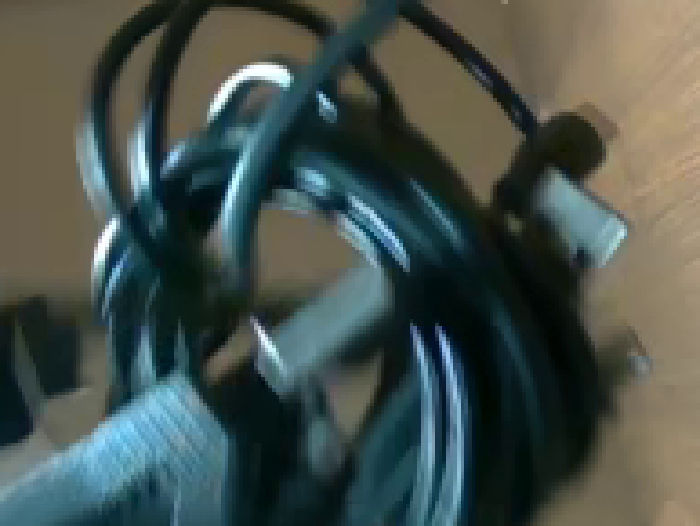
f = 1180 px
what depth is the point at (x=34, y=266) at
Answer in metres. About 0.900 meters.
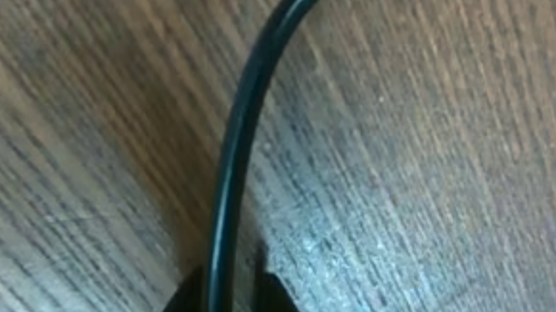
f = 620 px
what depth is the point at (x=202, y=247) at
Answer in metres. About 0.095 meters.
